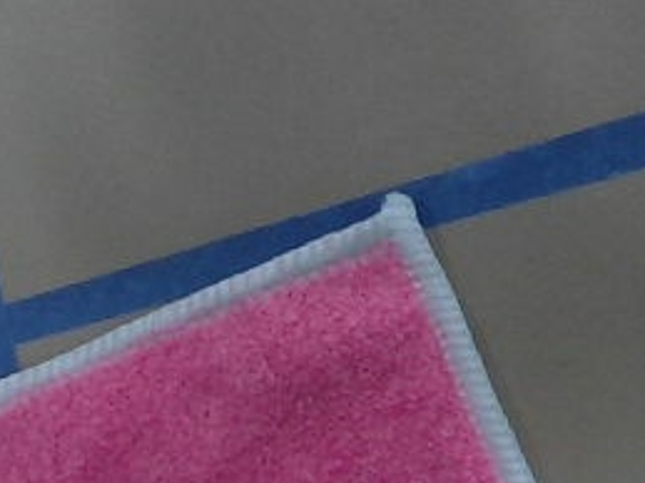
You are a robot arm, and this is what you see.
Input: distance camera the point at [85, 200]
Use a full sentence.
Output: The distance between the lens and the point at [85, 200] is 26.7 cm.
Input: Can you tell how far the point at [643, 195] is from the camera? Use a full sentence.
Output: The camera sees the point at [643, 195] at a depth of 21.6 cm.
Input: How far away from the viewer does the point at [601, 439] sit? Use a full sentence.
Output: The camera is separated from the point at [601, 439] by 22.3 cm.
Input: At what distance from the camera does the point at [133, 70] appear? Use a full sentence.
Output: The camera sees the point at [133, 70] at a depth of 25.9 cm.
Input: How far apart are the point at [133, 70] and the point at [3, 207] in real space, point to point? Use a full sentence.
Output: The vector from the point at [133, 70] to the point at [3, 207] has a length of 4.9 cm.
